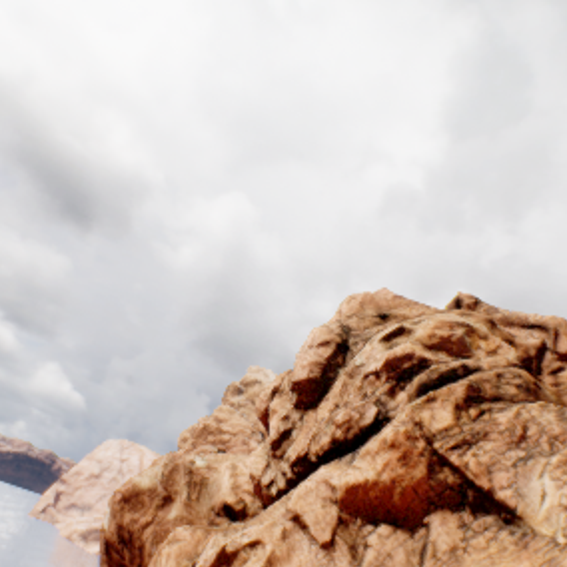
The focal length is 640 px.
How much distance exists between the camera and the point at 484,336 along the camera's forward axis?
29975mm

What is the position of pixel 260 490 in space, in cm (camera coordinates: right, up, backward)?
(-110, -971, -2906)

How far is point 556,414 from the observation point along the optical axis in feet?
86.9

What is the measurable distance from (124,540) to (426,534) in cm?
2333

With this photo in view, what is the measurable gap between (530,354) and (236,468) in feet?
55.8

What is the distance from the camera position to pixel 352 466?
24.6 metres

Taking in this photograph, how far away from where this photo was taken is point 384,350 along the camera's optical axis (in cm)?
2844

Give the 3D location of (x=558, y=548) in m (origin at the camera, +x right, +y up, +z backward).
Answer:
(9.22, -9.09, -21.75)

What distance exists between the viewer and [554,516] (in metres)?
22.9

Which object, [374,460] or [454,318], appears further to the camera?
[454,318]

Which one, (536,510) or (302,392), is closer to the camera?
(536,510)

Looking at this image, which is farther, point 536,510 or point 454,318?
point 454,318

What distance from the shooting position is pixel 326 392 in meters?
28.8

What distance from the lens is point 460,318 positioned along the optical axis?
30.4 m

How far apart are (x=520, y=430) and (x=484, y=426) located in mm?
1376

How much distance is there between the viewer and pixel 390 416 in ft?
85.9

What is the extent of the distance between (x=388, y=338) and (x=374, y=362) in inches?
62.7

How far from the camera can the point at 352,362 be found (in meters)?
28.4

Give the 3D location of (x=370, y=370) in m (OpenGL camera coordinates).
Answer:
(3.66, -3.92, -27.43)

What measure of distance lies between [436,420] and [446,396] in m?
1.31

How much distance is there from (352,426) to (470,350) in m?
6.97
